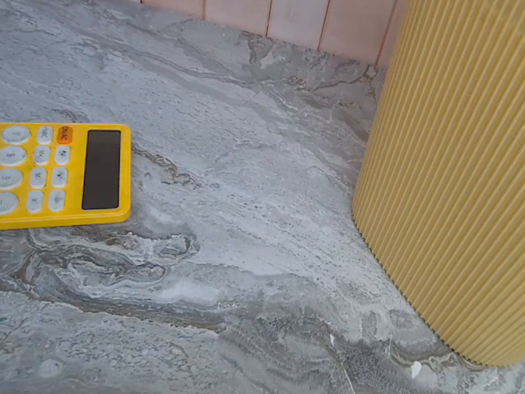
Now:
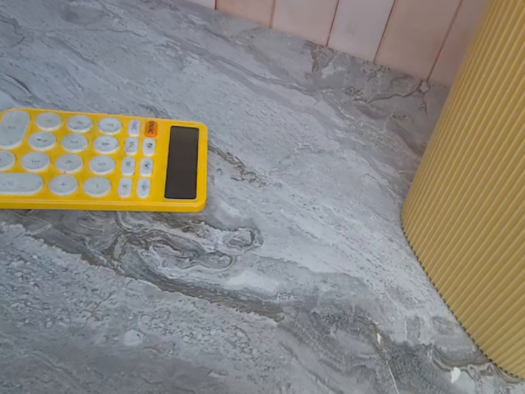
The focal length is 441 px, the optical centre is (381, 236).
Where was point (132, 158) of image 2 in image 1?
[43, 169]
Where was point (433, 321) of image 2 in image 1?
[390, 314]
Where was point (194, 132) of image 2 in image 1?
[115, 135]
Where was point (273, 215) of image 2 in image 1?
[211, 218]
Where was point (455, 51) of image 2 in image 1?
[401, 33]
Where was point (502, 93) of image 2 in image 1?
[437, 67]
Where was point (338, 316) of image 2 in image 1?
[287, 320]
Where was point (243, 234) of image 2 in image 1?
[176, 242]
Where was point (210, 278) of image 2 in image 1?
[140, 293]
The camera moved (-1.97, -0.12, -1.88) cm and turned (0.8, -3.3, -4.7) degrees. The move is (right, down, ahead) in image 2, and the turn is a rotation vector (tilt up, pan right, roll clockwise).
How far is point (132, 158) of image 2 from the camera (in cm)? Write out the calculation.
In image 1: (43, 169)
Lens distortion: small
Corrected for the turn = (43, 169) rotated by (-0.8, 3.3, 4.7) degrees = (88, 153)
Shift in x = 88 - 132 = -44 px
Pixels from centre = 88 - 381 = -293 px
Depth = (focal length * move right - pixels from centre * move ahead) / shift = (441 * (-1.97) - (-293) * (-1.88)) / (-44) = (-868.77 - 550.84) / (-44) = -1419.61 / (-44) = 32.3 cm
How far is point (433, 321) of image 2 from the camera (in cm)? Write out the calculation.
In image 1: (390, 314)
Lens distortion: small, but non-square pixels can throw off triangulation
Depth ~ 34.1 cm
